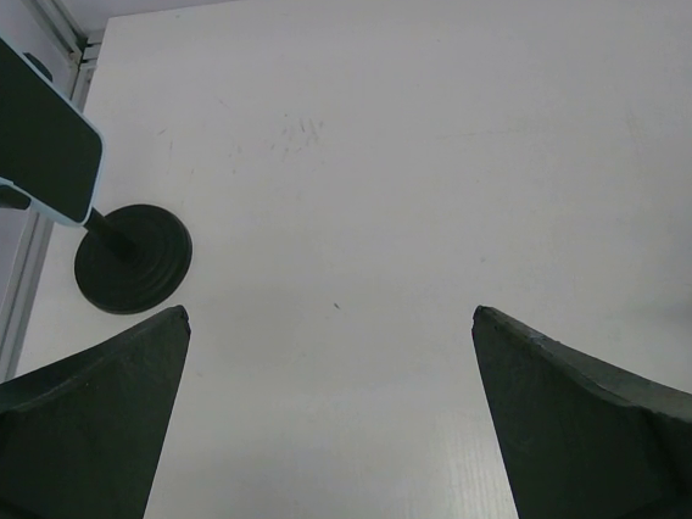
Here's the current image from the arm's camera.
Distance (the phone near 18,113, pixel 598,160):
0.469 m
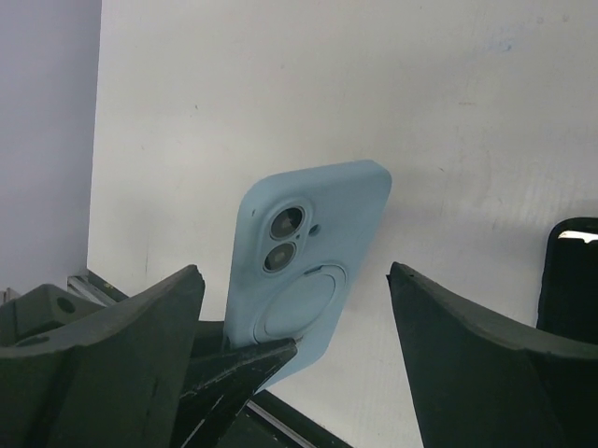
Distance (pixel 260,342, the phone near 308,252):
0.058 m
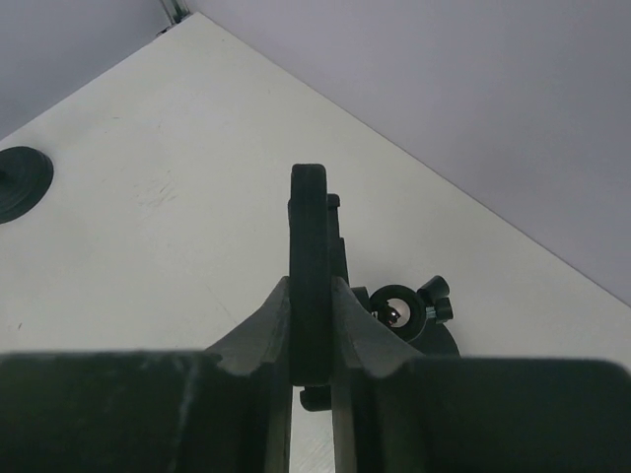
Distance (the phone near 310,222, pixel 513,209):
0.297 m
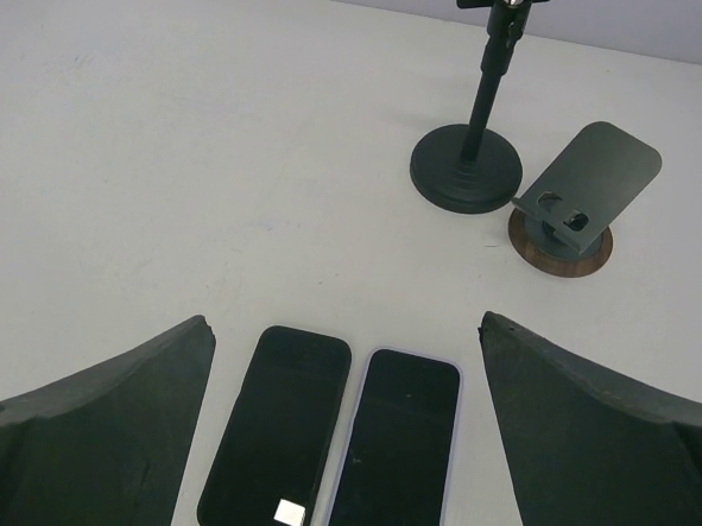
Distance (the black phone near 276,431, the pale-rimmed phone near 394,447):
0.086 m
